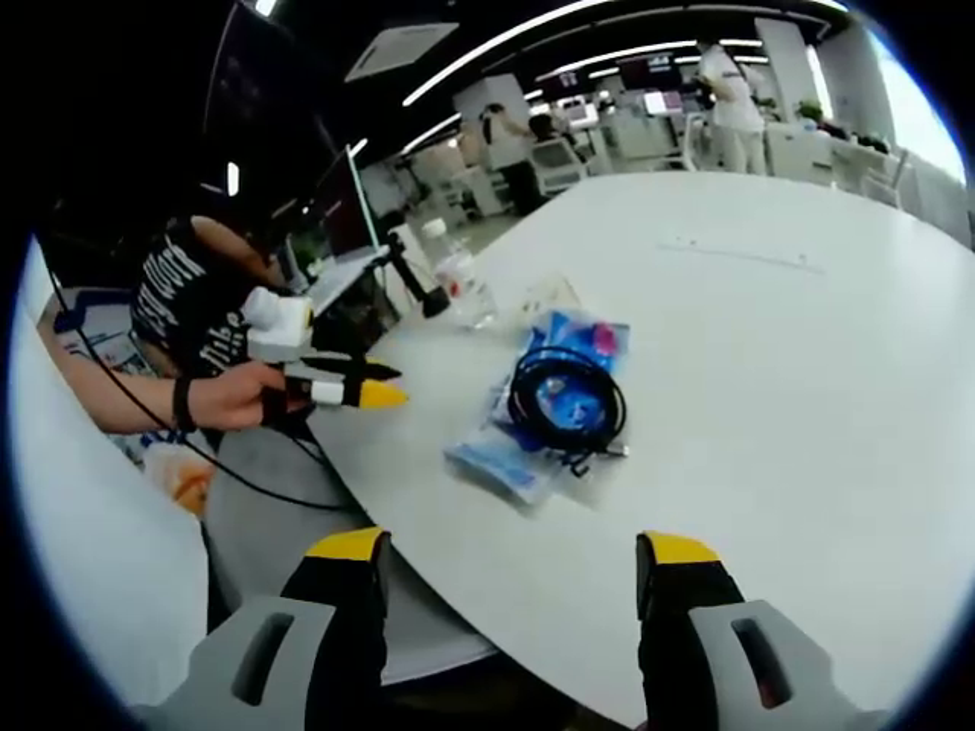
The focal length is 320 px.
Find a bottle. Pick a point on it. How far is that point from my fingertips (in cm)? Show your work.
Where the fingertips would meet: pixel (530, 511), depth: about 12.8 cm
Bottle: pixel (454, 270), depth: about 43.3 cm
Forward = object depth - fingertip depth = 43.3 - 12.8 = 30.5 cm
Right of the fingertips: about -8.0 cm
Down from the fingertips: about -21.0 cm
Straight-line distance = sqrt(forward^2 + right^2 + down^2) = sqrt(30.5^2 + (-8.0)^2 + (-21.0)^2) = 37.9 cm
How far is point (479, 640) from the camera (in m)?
0.190
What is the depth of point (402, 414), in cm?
42.5
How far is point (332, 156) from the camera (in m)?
0.573
